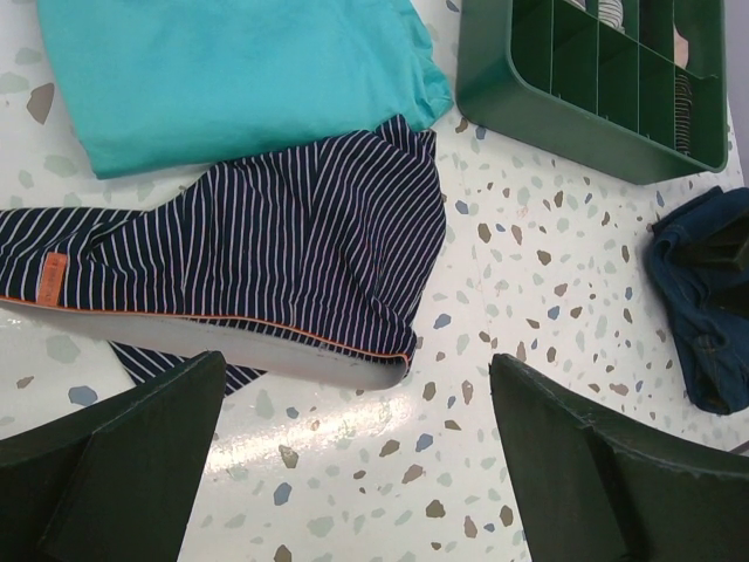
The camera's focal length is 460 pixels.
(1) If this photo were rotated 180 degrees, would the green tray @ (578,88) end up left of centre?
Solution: yes
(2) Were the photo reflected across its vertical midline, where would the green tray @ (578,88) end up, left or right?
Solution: left
